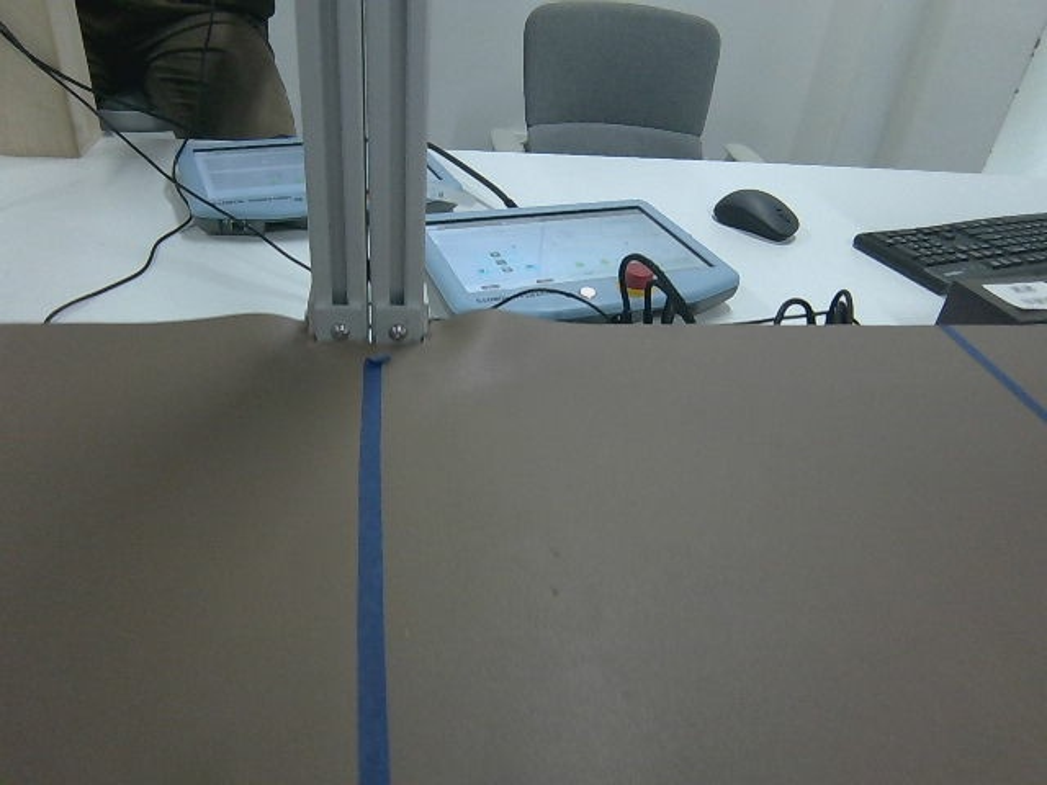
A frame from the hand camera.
the mouse at pixel [758, 213] width (cm) ... 5.2
distance the mouse at pixel [758, 213] to the keyboard at pixel [1005, 246] (cm) ... 29.0
real length of the mouse at pixel [758, 213] (cm) ... 9.3
